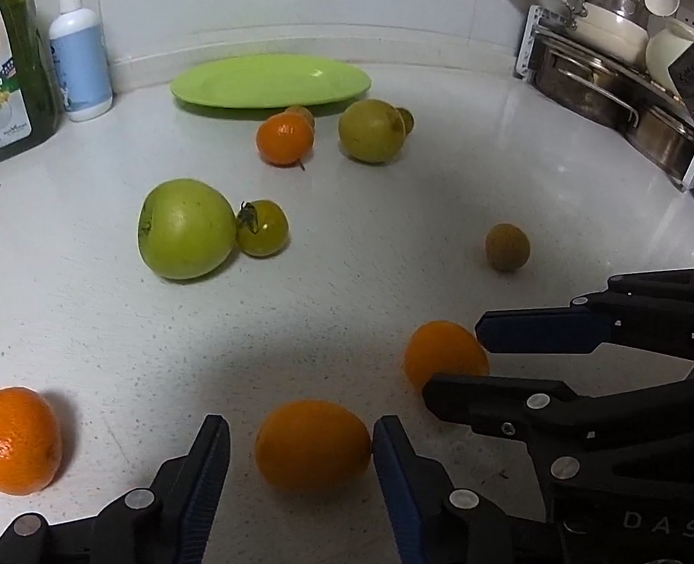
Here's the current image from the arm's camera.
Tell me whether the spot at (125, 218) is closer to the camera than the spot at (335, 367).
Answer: no
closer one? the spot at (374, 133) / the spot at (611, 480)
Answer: the spot at (611, 480)
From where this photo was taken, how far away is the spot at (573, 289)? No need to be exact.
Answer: about 22 cm
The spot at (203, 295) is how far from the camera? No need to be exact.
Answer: about 18 cm
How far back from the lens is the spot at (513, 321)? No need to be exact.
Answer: about 15 cm
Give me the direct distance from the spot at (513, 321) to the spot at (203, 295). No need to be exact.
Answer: about 14 cm
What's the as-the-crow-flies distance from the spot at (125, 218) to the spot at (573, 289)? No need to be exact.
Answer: about 29 cm
